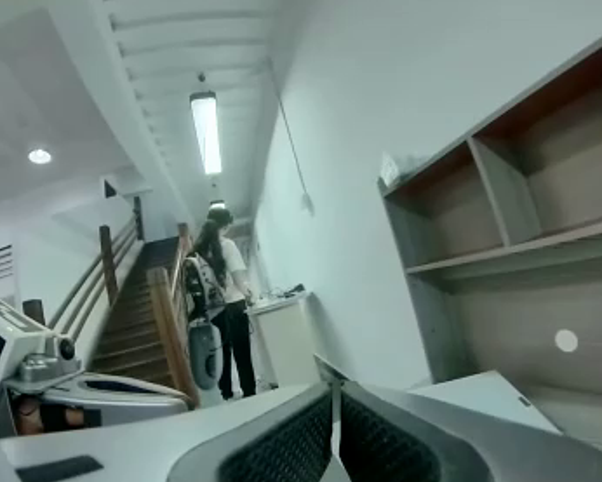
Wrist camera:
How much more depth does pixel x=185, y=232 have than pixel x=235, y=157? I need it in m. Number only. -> 0.87
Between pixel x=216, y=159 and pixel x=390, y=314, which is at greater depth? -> pixel x=216, y=159
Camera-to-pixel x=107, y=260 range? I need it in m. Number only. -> 4.11
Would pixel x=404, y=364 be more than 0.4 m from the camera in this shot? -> yes
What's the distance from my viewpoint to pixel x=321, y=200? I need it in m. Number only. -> 1.54
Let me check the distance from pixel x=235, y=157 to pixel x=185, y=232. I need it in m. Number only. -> 1.64
